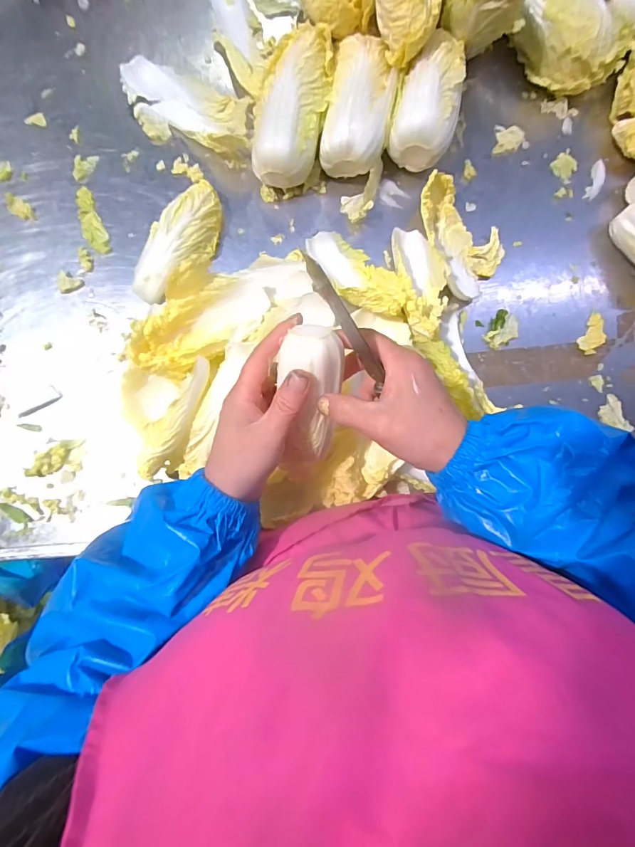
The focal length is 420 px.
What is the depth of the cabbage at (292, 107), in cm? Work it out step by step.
Opposite edges: (310, 24), (272, 188)
Physical span ≈ 18.7 cm
Apparent span = √((310 - 272)² + (188 - 24)²) = 168 px
Distance = focal length · physical span / apparent span = 420 · 18.7 / 168 = 46.8 cm
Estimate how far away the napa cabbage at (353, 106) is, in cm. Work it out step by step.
Opposite edges: (373, 36), (346, 178)
Physical span ≈ 16.2 cm
Apparent span = √((373 - 346)² + (178 - 36)²) = 145 px
Distance = focal length · physical span / apparent span = 420 · 16.2 / 145 = 46.9 cm
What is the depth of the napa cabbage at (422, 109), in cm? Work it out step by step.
Opposite edges: (446, 31), (411, 172)
Physical span ≈ 16.2 cm
Apparent span = √((446 - 411)² + (172 - 31)²) = 145 px
Distance = focal length · physical span / apparent span = 420 · 16.2 / 145 = 46.9 cm
